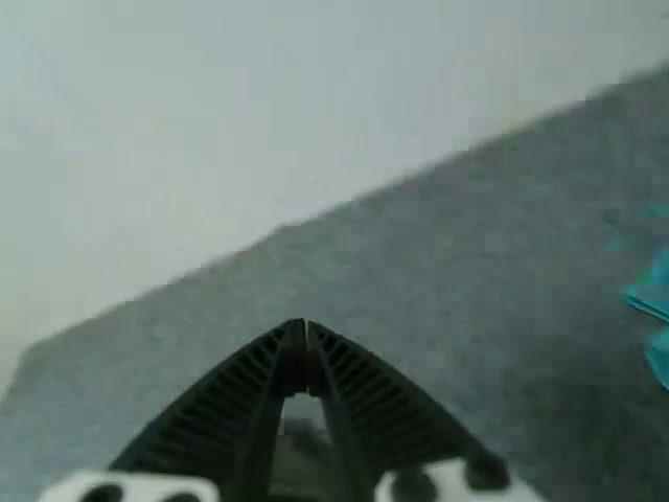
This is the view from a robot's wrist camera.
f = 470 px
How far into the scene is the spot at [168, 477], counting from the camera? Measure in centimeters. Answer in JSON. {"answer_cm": 7.7}
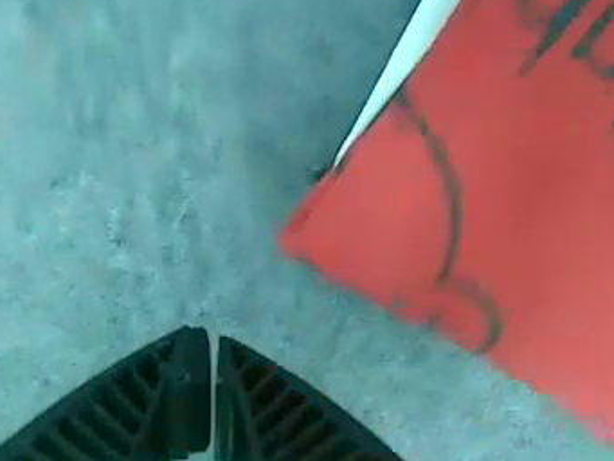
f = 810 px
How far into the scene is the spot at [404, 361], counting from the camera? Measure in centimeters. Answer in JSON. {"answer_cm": 22.6}
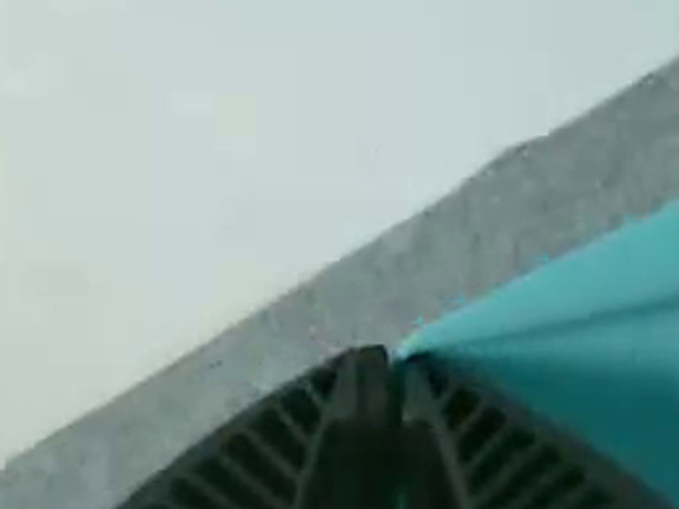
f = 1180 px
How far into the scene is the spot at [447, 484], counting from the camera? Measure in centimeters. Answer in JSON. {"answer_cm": 11.0}
